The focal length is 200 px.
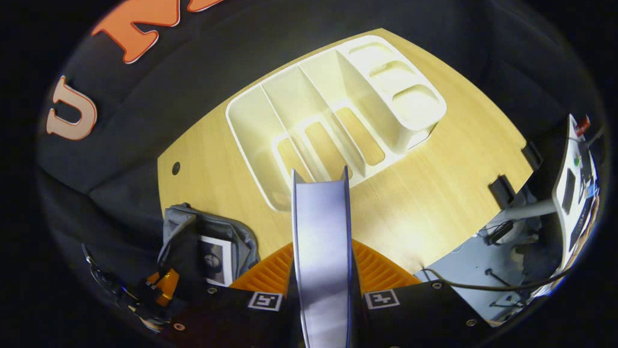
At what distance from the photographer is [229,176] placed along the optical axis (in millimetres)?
515

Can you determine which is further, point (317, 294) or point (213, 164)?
point (213, 164)

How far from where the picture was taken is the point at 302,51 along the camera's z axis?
523 mm

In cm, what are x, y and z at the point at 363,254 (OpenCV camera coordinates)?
(3.7, 6.4, 11.9)

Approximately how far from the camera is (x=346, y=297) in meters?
0.103

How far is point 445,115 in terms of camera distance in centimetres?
36.1

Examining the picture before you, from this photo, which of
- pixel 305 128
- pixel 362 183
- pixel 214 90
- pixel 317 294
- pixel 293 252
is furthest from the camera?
pixel 214 90

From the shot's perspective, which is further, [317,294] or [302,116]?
[302,116]

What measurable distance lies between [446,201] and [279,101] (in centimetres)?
41.5

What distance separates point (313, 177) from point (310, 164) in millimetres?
37

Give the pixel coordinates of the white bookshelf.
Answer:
(335,119)

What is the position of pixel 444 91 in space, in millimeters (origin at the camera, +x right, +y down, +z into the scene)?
(357, -244, 374)

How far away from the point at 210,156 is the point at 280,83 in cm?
38.5

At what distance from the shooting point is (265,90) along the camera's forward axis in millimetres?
318

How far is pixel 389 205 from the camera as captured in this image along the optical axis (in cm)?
36.0

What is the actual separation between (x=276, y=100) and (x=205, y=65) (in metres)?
0.305

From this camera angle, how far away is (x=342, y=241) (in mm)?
118

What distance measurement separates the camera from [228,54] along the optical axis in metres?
0.417
